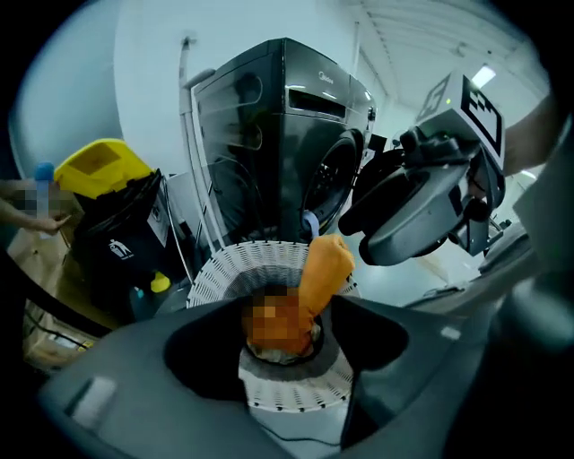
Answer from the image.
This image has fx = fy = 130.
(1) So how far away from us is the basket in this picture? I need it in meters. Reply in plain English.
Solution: It's about 0.437 m away.
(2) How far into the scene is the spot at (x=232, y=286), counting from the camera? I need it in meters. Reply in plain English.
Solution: It's 0.416 m away.
